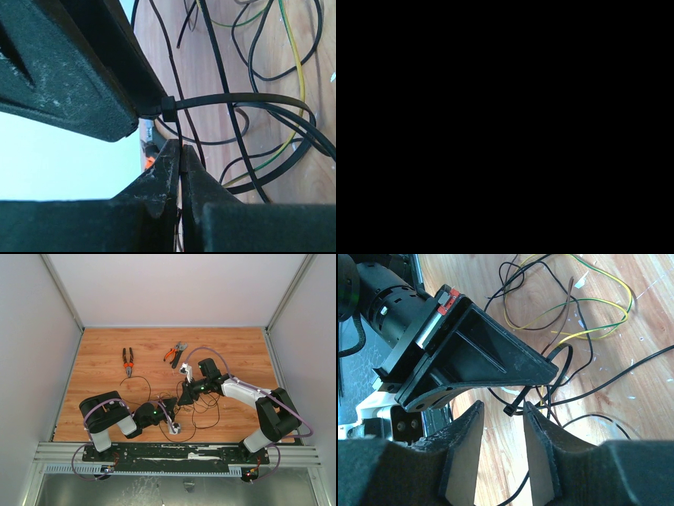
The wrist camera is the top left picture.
Relative to the camera, is pixel (256, 0) farther off than pixel (44, 115)? -> Yes.
Compare the depth of pixel (321, 213) and pixel (151, 196). Which is farther? Tell me briefly. -> That would be pixel (151, 196).
Depth of pixel (150, 75) from the viewer? Tell me briefly. -> Approximately 5 inches.
